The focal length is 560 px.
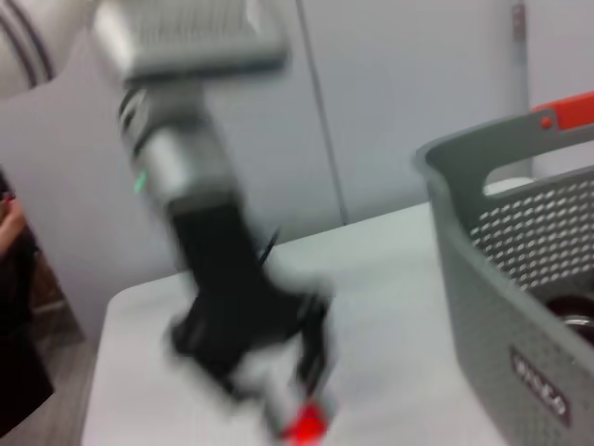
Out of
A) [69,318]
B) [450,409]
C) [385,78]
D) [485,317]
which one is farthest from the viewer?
[69,318]

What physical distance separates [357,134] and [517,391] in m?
0.457

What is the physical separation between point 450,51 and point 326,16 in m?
0.166

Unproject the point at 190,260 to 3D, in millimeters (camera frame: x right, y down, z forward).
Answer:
(-67, 21, 337)

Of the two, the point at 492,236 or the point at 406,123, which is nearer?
the point at 492,236

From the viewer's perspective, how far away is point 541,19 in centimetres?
66.3

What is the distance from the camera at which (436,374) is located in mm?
472

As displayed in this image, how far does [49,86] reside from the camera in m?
0.656

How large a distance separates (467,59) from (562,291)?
1.131 feet

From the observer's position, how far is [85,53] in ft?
2.115

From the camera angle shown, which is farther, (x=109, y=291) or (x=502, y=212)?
(x=109, y=291)

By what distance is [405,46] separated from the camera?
0.700 m

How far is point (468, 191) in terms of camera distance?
17.36 inches

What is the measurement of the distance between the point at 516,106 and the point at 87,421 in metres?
0.634

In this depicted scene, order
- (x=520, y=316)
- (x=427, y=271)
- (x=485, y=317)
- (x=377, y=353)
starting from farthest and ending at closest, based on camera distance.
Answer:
(x=427, y=271) > (x=377, y=353) > (x=485, y=317) > (x=520, y=316)

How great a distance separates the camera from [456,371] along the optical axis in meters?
0.470

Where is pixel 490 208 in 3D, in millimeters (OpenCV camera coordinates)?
(151, -14, 453)

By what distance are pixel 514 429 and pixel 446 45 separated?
0.492m

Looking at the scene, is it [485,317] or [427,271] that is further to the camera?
[427,271]

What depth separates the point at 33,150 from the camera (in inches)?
27.00

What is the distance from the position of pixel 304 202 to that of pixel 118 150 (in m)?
0.249

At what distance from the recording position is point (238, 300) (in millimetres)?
345

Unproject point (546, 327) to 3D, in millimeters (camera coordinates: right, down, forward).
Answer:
(116, 48, 269)
